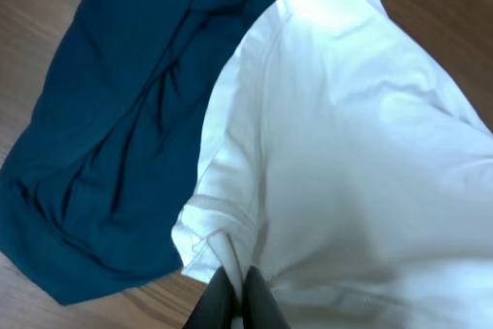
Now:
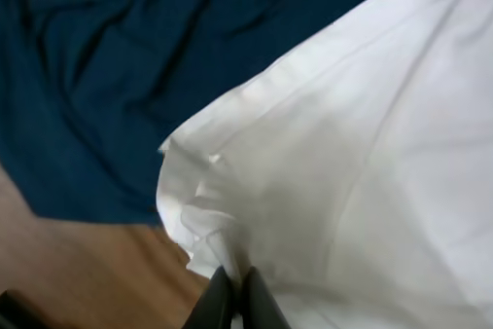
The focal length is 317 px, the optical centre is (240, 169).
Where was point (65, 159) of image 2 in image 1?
[71, 264]
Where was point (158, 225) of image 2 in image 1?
[142, 285]
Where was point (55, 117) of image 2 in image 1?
[57, 241]
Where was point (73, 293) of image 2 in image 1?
out of view
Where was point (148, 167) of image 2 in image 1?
[123, 253]
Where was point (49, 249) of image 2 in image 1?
[76, 324]
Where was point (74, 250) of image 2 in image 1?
[93, 319]
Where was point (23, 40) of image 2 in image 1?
[25, 204]
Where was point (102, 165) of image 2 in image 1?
[95, 261]
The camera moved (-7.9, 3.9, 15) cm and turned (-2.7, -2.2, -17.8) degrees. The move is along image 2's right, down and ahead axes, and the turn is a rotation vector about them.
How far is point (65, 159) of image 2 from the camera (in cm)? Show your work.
Same point in image 1: (71, 264)
Lens distortion: small
With the camera's turn undone = (71, 264) rotated by (2.7, 2.2, 17.8) degrees = (70, 194)
Shift in y = 194 - 159 = 35 px
Pixels from centre = 194 - 169 = 25 px
Depth = (focal length * move down - pixels from centre * move ahead) / shift = (317 * 3.9 - 25 * 15) / 35 = (1236.3 - 375) / 35 = 861.3 / 35 = 24.6 cm
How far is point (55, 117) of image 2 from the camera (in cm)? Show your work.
Same point in image 1: (57, 241)
Lens distortion: small
With the camera's turn undone = (57, 241) rotated by (2.7, 2.2, 17.8) degrees = (63, 169)
Shift in y = 169 - 117 = 52 px
Pixels from centre = 169 - 169 = 0 px
Depth = (focal length * move down - pixels from centre * move ahead) / shift = (317 * 3.9 - 0 * 15) / 52 = (1236.3 - 0) / 52 = 1236.3 / 52 = 23.8 cm
